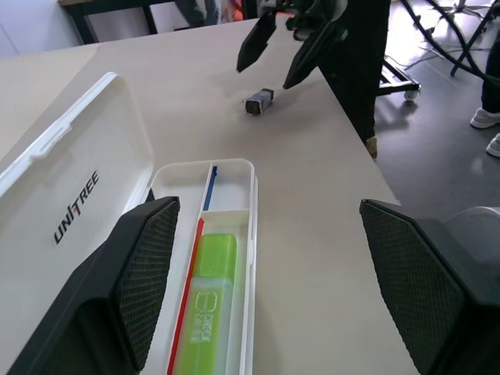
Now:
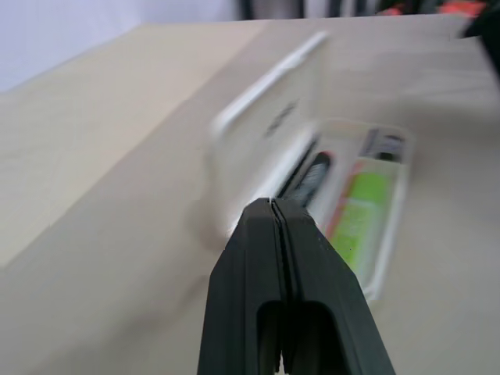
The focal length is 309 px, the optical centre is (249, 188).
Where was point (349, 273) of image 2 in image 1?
on the gripper
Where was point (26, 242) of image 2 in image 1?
out of view
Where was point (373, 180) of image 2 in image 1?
[220, 244]
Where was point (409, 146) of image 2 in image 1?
[259, 175]
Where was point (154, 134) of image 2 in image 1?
out of view
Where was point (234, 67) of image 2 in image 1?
[57, 113]
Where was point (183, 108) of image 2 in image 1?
out of view
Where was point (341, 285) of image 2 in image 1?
on the gripper
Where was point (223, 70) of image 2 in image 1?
[42, 120]
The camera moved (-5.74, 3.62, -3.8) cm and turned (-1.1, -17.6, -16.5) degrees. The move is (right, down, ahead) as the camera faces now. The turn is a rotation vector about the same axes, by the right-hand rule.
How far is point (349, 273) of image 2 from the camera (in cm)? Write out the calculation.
In image 1: it moves with the camera, so can't triangulate
Depth by eye ~ 6.6 cm
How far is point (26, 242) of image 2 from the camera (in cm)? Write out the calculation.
In image 1: out of view, so can't triangulate
Depth by eye ~ 23.2 cm
